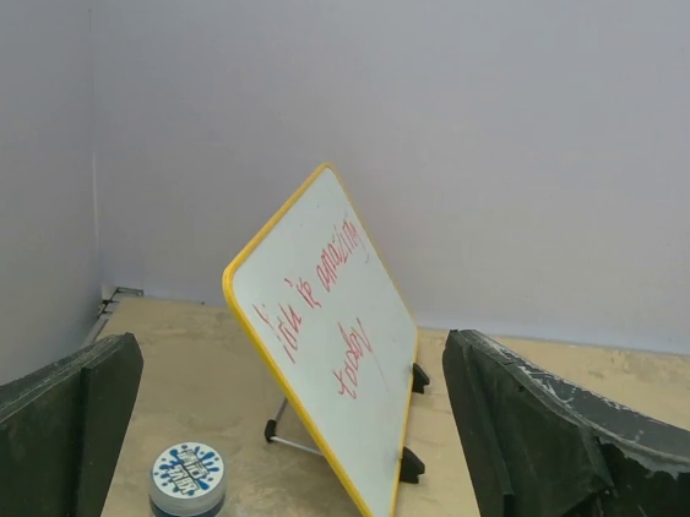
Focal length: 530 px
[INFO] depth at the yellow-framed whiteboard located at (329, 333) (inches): 19.8
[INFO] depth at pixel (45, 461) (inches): 3.7
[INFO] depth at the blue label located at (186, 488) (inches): 16.4
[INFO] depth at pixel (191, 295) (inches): 31.7
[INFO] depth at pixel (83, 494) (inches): 4.3
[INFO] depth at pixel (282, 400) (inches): 24.7
